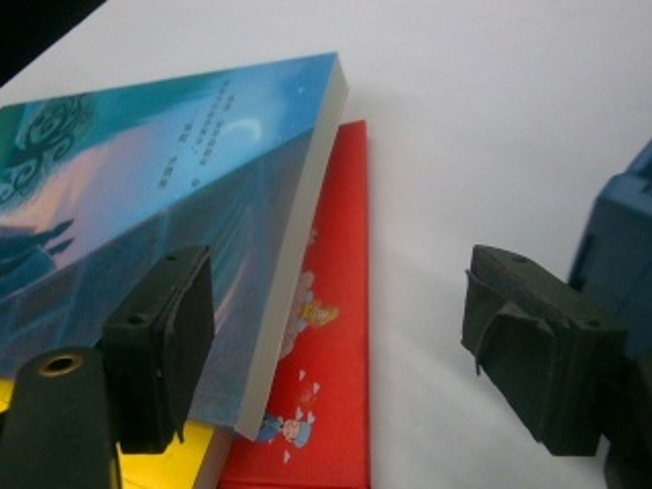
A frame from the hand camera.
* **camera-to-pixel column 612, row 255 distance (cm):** 10
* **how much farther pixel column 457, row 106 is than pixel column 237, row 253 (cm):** 6
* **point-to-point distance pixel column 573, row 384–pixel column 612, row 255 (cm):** 4
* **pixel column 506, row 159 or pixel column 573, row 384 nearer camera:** pixel column 573, row 384
